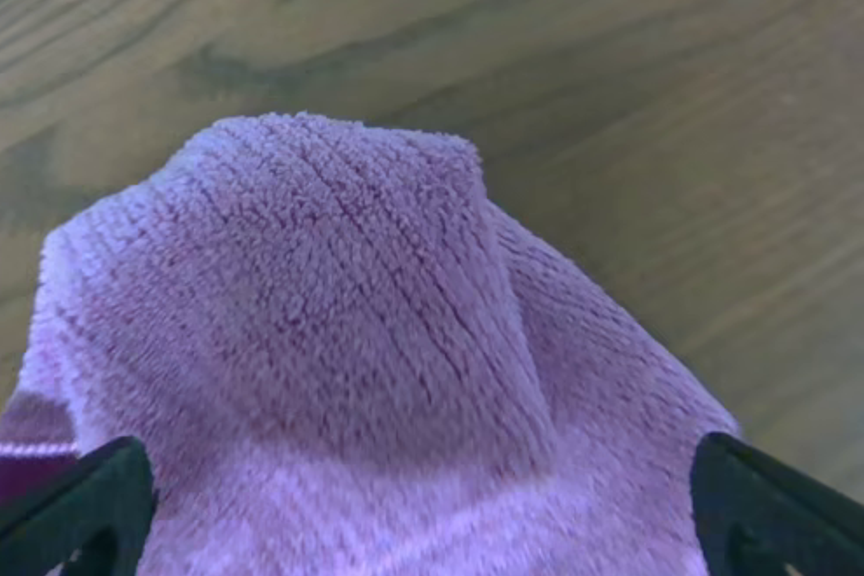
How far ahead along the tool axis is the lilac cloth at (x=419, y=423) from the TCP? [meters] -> 0.033 meters
